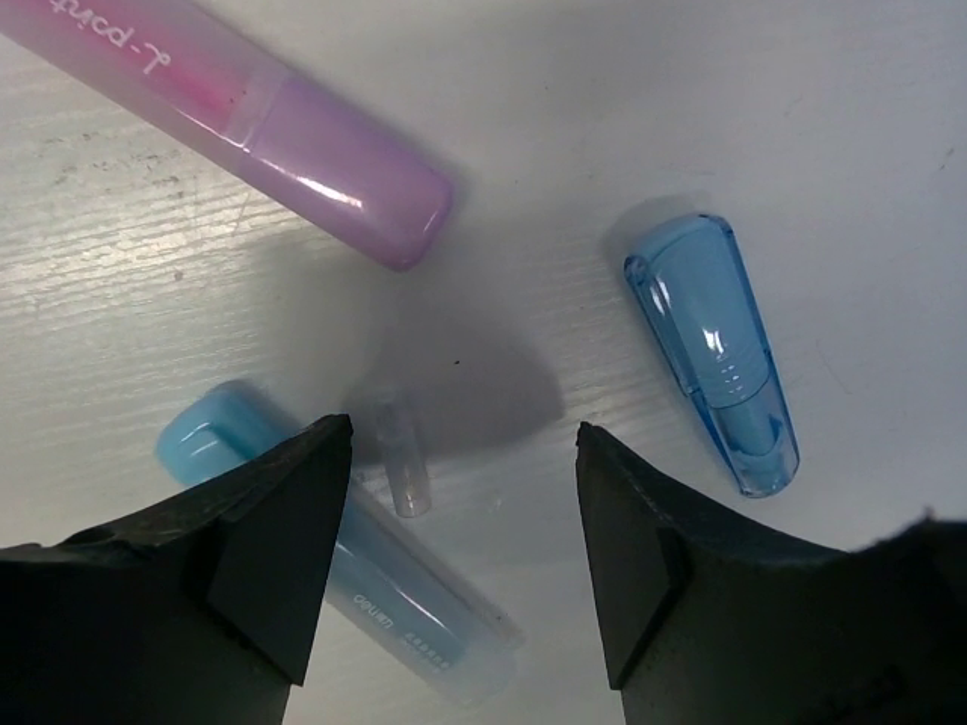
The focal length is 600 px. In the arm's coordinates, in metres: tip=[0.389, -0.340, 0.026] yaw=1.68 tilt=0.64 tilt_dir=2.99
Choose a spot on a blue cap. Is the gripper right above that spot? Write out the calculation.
Blue cap: at (718, 355)
Going straight down, the gripper lands at: (454, 423)
Offset right in the picture ~ 0.065 m
Offset up in the picture ~ 0.020 m
Picture right, in the arm's axes = (cos(yaw), sin(yaw)) = (cos(1.68), sin(1.68)) = (-0.109, 0.994)
Picture up, in the arm's axes = (-sin(yaw), cos(yaw)) = (-0.994, -0.109)
Move = offset right * picture right + offset up * picture up = 0.065 * (-0.109, 0.994) + 0.020 * (-0.994, -0.109) = (-0.027, 0.062) m
Target = tip + move = (0.389, -0.340) + (-0.027, 0.062) = (0.362, -0.278) m
Distance to move = sqrt((-0.027)**2 + 0.062**2) = 0.068 m
Lined up (within 0.02 m)? 0.068 >= 0.02, so no
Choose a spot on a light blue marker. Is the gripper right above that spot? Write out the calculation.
Light blue marker: at (363, 567)
Going straight down, the gripper lands at: (454, 423)
Offset right in the picture ~ -0.026 m
Offset up in the picture ~ -0.034 m
Picture right, in the arm's axes = (cos(yaw), sin(yaw)) = (cos(1.68), sin(1.68)) = (-0.109, 0.994)
Picture up, in the arm's axes = (-sin(yaw), cos(yaw)) = (-0.994, -0.109)
Move = offset right * picture right + offset up * picture up = -0.026 * (-0.109, 0.994) + (-0.034) * (-0.994, -0.109) = (0.037, -0.022) m
Target = tip + move = (0.389, -0.340) + (0.037, -0.022) = (0.426, -0.362) m
Distance to move = sqrt(0.037**2 + (-0.022)**2) = 0.043 m
Lined up (within 0.02 m)? 0.043 >= 0.02, so no
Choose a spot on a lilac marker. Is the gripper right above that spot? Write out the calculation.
Lilac marker: at (257, 114)
Going straight down, the gripper lands at: (454, 423)
Offset right in the picture ~ -0.041 m
Offset up in the picture ~ 0.073 m
Picture right, in the arm's axes = (cos(yaw), sin(yaw)) = (cos(1.68), sin(1.68)) = (-0.109, 0.994)
Picture up, in the arm's axes = (-sin(yaw), cos(yaw)) = (-0.994, -0.109)
Move = offset right * picture right + offset up * picture up = -0.041 * (-0.109, 0.994) + 0.073 * (-0.994, -0.109) = (-0.068, -0.049) m
Target = tip + move = (0.389, -0.340) + (-0.068, -0.049) = (0.321, -0.389) m
Distance to move = sqrt((-0.068)**2 + (-0.049)**2) = 0.084 m
Lined up (within 0.02 m)? 0.084 >= 0.02, so no
